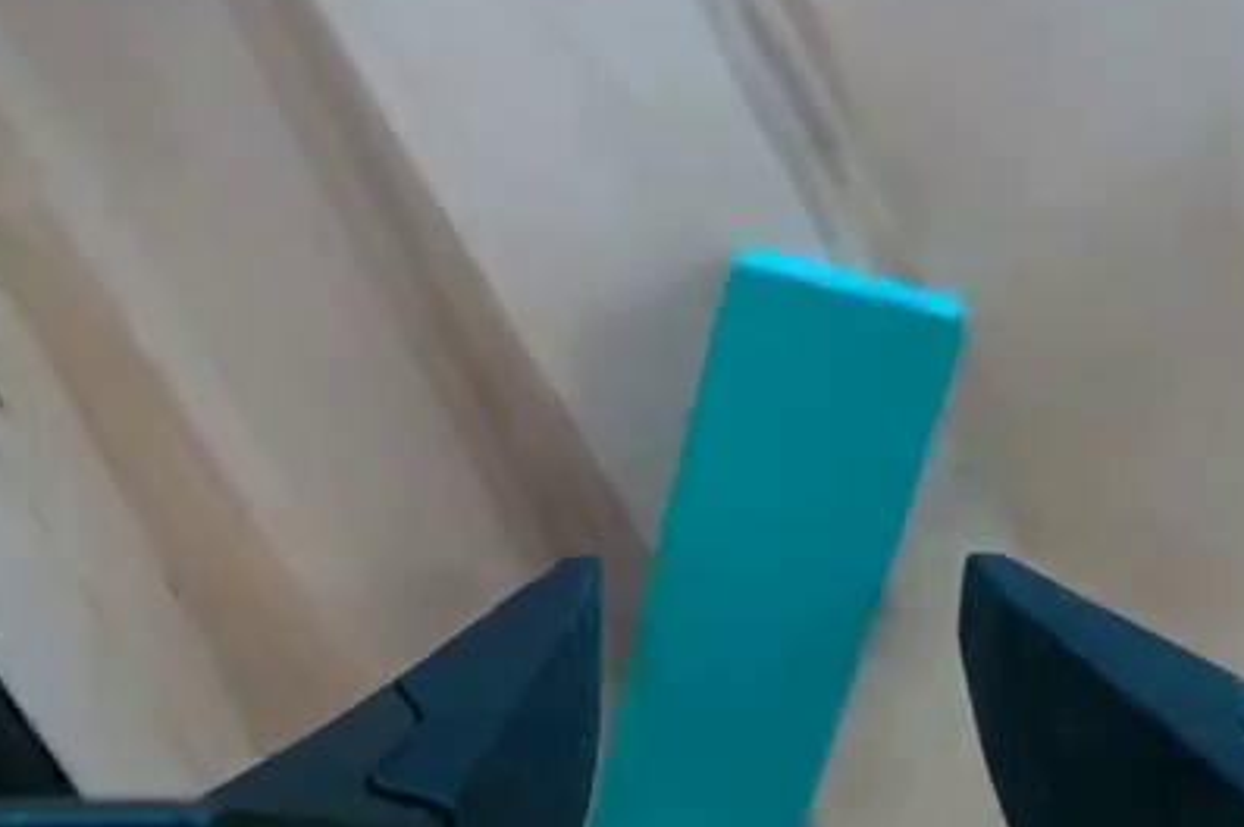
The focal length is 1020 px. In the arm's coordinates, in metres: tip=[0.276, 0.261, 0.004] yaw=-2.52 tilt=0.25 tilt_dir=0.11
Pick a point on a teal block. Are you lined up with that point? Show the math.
Teal block: at (828, 368)
Going straight down, the gripper lands at: (800, 594)
Gap right in the picture ≈ 0.002 m
Gap up in the picture ≈ 0.025 m
Picture right, in the arm's axes = (cos(yaw), sin(yaw)) = (cos(-2.52), sin(-2.52)) = (-0.813, -0.582)
Picture up, in the arm's axes = (-sin(yaw), cos(yaw)) = (0.582, -0.813)
Move = gap right × picture right + gap up × picture up = 0.002 × (-0.813, -0.582) + 0.025 × (0.582, -0.813) = (0.013, -0.021) m
Goal = tip + move = (0.276, 0.261) + (0.013, -0.021) = (0.289, 0.240) m
Length of the move = √(0.013² + (-0.021)²) = 0.025 m
Lined up (within 0.02 m)? 0.025 ≥ 0.02, so no
